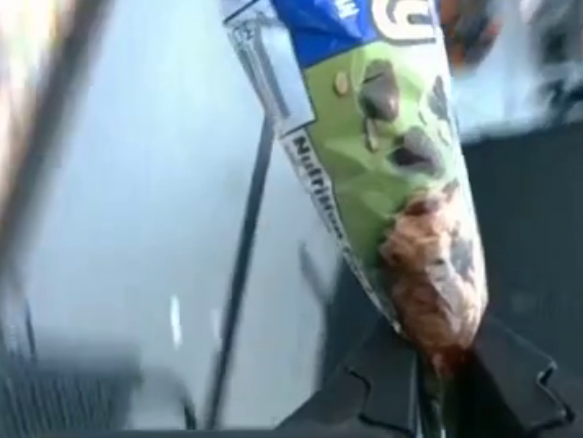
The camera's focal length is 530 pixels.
Give me the depth of the spot at column 142, row 314. Answer in a sentence. Answer: The spot at column 142, row 314 is at a depth of 4.5 feet.
Depth to the spot at column 534, row 185, please. Answer in a sentence. Answer: The range from the camera to the spot at column 534, row 185 is 5.9 feet.
Need the closer of the spot at column 157, row 296 and the spot at column 542, row 201 to the camera. Answer in a sentence. Answer: Between the spot at column 157, row 296 and the spot at column 542, row 201, the lens is nearest to the spot at column 157, row 296.
Verify: the spot at column 526, row 84 has smaller depth from the camera than the spot at column 126, row 156. Answer: nope
In this picture, how far from the camera is the spot at column 209, row 425? Answer in a sentence. Answer: From the lens, the spot at column 209, row 425 is about 4.9 feet away.
Estimate the true distance between the spot at column 526, row 84 and the spot at column 126, row 156. Answer in a sentence. Answer: The distance separating the spot at column 526, row 84 and the spot at column 126, row 156 is roughly 7.8 feet.
Determine the distance from the spot at column 209, row 425 to the spot at column 157, row 296. Answer in a sentence. Answer: distance from the spot at column 209, row 425 to the spot at column 157, row 296 is roughly 1.3 feet
